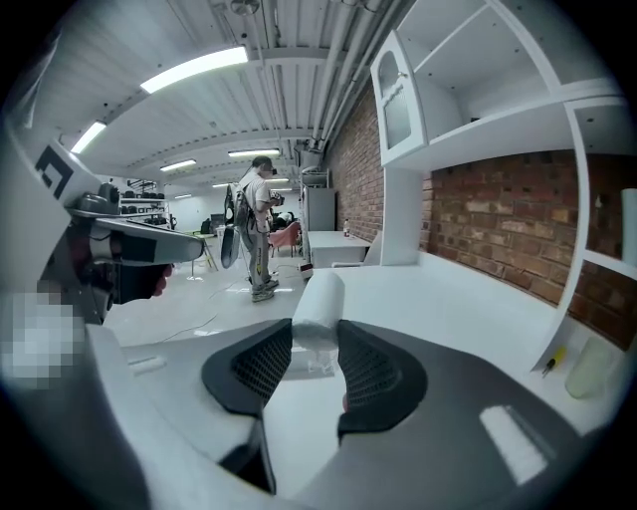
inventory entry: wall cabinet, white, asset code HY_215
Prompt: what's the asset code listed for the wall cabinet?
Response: the asset code listed is HY_215.

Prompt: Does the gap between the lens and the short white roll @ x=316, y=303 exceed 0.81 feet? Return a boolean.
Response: false

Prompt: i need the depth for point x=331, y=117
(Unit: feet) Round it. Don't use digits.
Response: six feet

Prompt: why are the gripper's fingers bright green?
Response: they aren't green, they're black

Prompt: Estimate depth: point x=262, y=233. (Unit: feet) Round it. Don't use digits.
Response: five feet

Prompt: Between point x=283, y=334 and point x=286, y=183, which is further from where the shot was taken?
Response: point x=286, y=183

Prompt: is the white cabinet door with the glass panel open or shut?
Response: it's open

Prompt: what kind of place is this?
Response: it's a big indoor workspace with exposed pipes on the ceiling and a brick wall.

